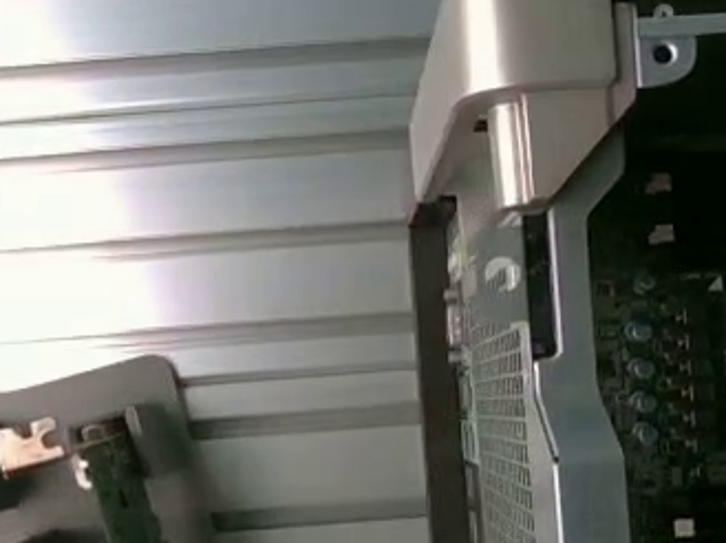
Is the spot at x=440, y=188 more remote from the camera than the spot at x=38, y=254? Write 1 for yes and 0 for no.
0
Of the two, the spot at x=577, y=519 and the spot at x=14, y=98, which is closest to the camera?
The spot at x=577, y=519
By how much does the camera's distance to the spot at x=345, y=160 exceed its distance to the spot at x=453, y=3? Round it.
6 in
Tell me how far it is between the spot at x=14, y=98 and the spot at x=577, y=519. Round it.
12 in
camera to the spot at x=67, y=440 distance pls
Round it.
14 in
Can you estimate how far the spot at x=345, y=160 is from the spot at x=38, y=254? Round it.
5 in
